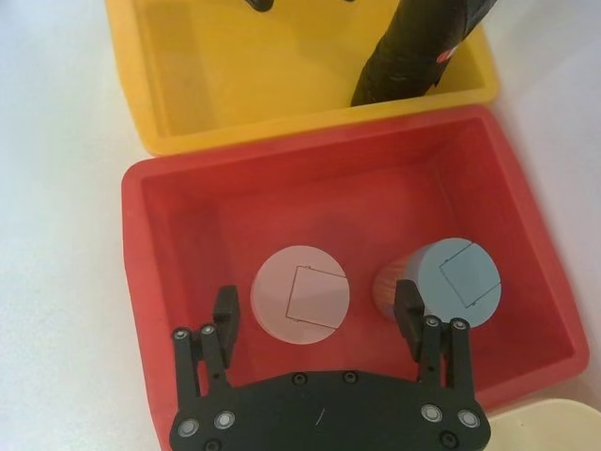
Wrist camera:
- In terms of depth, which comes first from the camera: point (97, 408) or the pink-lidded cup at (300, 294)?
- the pink-lidded cup at (300, 294)
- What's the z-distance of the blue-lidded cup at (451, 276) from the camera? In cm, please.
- 19.8 cm
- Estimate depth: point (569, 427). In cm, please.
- 22.8 cm
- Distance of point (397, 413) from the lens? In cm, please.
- 10.1 cm
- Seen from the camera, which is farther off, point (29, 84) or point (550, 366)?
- point (29, 84)
